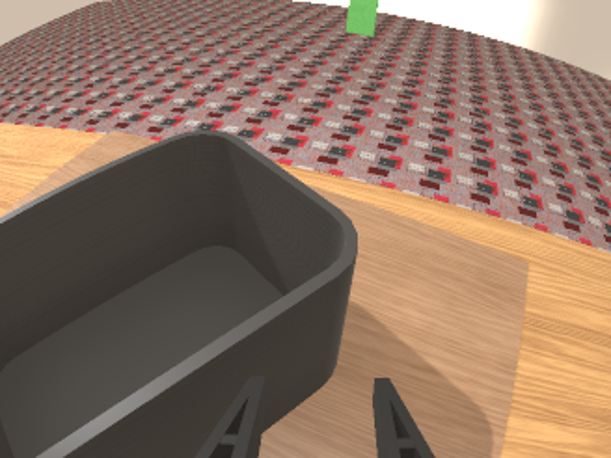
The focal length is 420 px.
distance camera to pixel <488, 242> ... 23.5 centimetres
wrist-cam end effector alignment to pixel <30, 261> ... 11.8 centimetres to the left, 1.0 centimetres up
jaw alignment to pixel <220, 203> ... 5.0 centimetres to the left, 1.3 centimetres up
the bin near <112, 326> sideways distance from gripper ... 9.7 centimetres to the left
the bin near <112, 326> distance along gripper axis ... 7.4 centimetres
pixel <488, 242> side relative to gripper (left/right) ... right
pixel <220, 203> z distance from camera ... 18.6 centimetres
